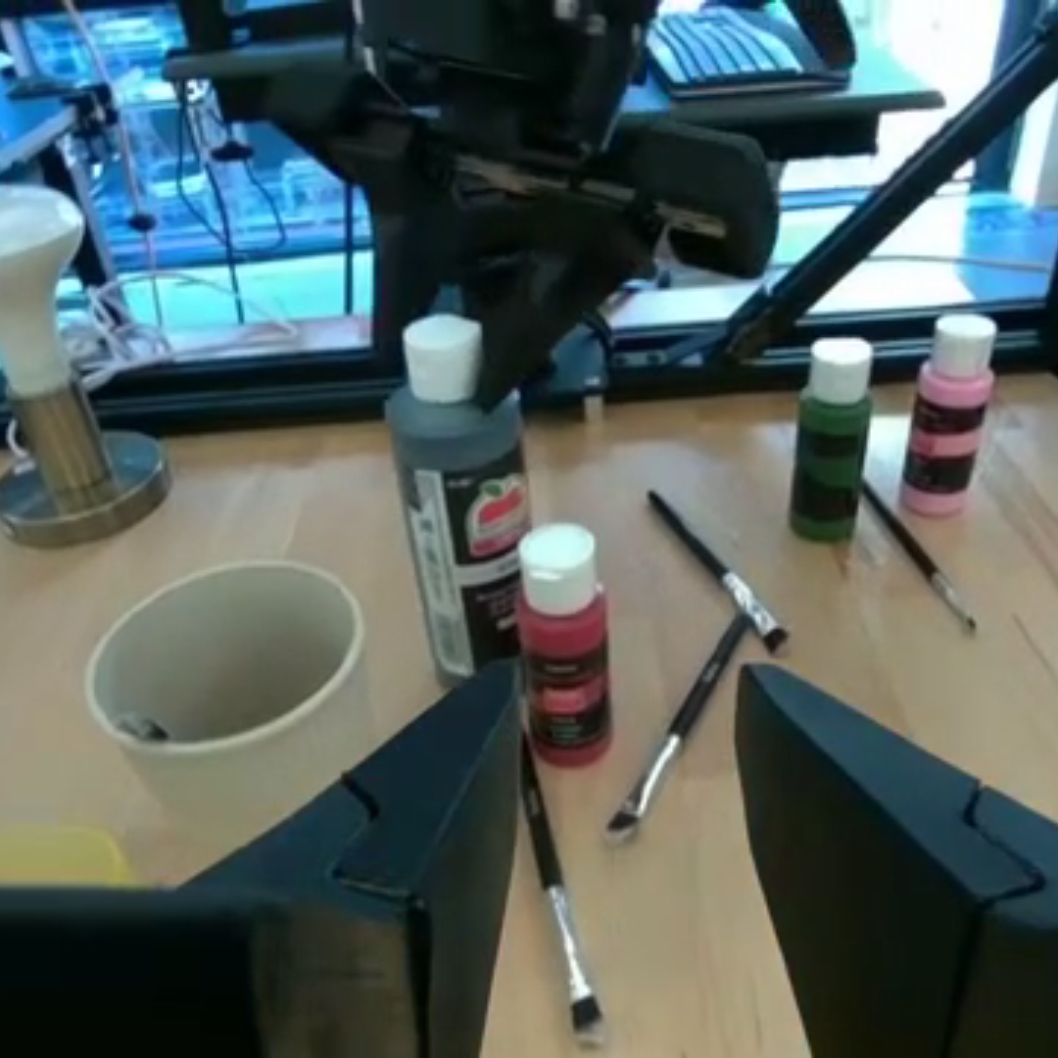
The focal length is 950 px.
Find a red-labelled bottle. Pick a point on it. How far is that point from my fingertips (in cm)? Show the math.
Where the fingertips would meet: pixel (626, 705), depth ≈ 11.0 cm
Red-labelled bottle: pixel (565, 601), depth ≈ 33.0 cm
Forward = object depth - fingertip depth = 33.0 - 11.0 = 22.0 cm
Right of the fingertips ≈ -0.1 cm
Down from the fingertips ≈ 0.3 cm
Distance = √(forward² + right² + down²) = √(22.0² + (-0.1)² + 0.3²) = 22.0 cm
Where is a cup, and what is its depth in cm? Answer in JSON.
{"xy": [224, 677], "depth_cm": 32.9}
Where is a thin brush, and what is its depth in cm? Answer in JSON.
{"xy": [583, 1009], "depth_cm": 29.5}
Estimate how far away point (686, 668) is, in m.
0.418
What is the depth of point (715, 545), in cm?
48.9
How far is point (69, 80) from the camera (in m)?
2.018
